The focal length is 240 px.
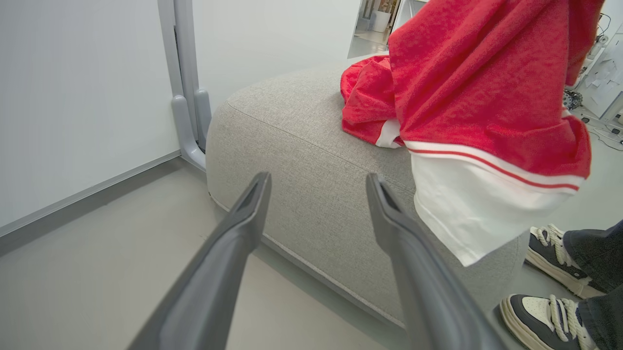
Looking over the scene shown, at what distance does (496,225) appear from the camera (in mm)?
218

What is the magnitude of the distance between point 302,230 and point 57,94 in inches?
19.81

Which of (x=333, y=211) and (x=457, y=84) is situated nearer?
(x=457, y=84)

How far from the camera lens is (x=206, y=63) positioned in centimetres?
64.3

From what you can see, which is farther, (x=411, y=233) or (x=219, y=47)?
(x=219, y=47)

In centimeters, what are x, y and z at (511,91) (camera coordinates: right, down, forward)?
(16.9, -6.3, 19.6)

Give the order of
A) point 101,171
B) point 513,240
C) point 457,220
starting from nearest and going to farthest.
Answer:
1. point 457,220
2. point 513,240
3. point 101,171

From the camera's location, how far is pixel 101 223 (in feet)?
1.74

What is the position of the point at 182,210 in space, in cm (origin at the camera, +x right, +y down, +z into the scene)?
(-33.5, 11.4, 60.5)

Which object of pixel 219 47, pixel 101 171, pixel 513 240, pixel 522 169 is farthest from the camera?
pixel 219 47

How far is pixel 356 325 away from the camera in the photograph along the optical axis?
1.519ft

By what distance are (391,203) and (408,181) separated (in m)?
0.24

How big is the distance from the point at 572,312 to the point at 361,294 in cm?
47.2

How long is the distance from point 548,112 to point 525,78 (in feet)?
0.11

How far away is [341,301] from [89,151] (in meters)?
0.62

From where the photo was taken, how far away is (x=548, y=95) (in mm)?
181

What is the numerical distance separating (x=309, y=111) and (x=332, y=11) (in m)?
0.88

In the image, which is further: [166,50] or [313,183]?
[166,50]

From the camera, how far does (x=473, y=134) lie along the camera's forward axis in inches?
8.77

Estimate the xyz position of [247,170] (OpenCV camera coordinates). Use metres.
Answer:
(-0.110, 0.008, 0.400)

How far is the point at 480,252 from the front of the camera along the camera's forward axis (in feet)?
0.76

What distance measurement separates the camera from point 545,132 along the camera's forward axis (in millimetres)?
185

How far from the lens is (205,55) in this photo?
0.63 meters
